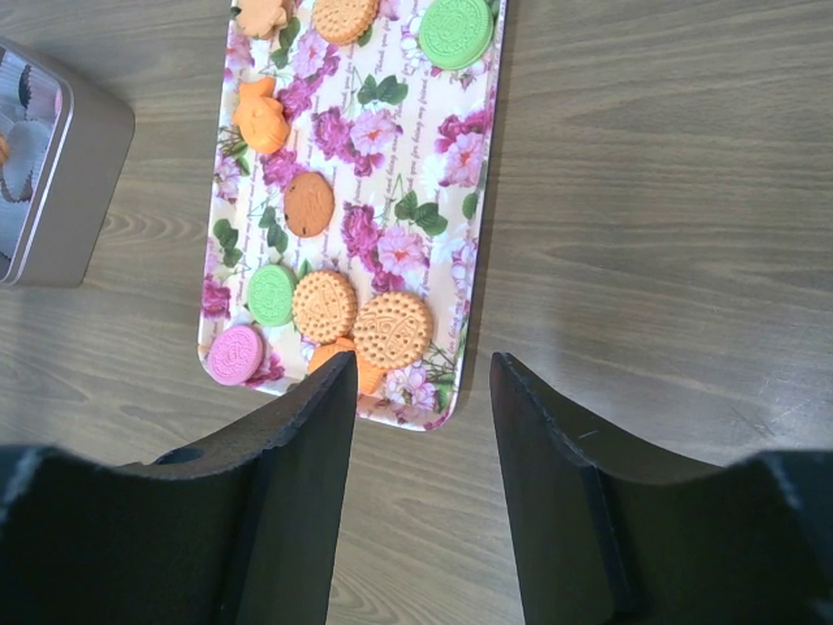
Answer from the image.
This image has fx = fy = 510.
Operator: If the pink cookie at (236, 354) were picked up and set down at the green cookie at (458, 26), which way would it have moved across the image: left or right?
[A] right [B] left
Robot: [A] right
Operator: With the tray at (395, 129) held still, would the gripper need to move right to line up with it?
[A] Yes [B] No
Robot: [B] No
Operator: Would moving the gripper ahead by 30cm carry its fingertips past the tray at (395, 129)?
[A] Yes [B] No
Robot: [A] Yes
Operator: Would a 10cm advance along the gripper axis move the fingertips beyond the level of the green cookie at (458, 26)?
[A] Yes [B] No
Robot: [B] No
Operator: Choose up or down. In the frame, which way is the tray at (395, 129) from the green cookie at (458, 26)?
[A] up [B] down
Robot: [B] down
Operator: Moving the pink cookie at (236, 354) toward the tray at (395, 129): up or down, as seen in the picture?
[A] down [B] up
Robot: [B] up
